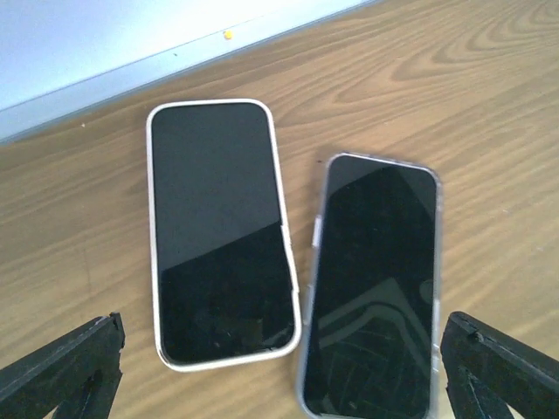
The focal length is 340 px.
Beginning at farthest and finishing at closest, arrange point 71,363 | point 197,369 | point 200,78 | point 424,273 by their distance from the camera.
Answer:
point 200,78, point 424,273, point 197,369, point 71,363

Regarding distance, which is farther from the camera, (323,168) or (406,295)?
(323,168)

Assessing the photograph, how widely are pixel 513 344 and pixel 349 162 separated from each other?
151 millimetres

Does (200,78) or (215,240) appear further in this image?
(200,78)

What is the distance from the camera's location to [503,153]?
9.06 inches

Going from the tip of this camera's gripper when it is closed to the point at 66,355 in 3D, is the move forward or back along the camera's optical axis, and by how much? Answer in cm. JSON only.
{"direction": "back", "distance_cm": 2.3}

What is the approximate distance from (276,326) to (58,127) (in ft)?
0.586

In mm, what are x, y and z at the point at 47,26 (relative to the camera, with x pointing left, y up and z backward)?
(121, 98, -178)

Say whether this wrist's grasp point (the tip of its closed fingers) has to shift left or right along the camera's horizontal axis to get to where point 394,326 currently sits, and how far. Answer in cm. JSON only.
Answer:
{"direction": "right", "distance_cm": 6.3}

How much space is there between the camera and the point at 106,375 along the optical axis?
0.087m

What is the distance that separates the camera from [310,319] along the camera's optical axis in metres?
0.185

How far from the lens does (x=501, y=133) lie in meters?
0.234

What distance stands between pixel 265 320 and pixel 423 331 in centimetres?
8.8

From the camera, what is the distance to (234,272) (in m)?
0.186

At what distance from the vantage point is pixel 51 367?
0.223 feet

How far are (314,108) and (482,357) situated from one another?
18.3 cm

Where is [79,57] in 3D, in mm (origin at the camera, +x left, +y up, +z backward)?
(120, 94, -203)

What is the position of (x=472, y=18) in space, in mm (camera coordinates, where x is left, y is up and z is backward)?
(-147, 147, -255)

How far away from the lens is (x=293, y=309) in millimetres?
185

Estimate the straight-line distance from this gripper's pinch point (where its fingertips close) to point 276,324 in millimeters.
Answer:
91

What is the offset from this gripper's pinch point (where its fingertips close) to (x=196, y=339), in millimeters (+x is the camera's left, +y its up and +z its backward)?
(43, -31, -82)

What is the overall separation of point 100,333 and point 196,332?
98 millimetres

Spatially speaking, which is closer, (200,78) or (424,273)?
(424,273)

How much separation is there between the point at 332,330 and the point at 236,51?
0.190 m

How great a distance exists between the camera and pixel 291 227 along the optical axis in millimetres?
206

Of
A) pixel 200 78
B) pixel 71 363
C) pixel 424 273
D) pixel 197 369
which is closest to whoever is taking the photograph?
pixel 71 363

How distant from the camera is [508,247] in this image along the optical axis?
214mm
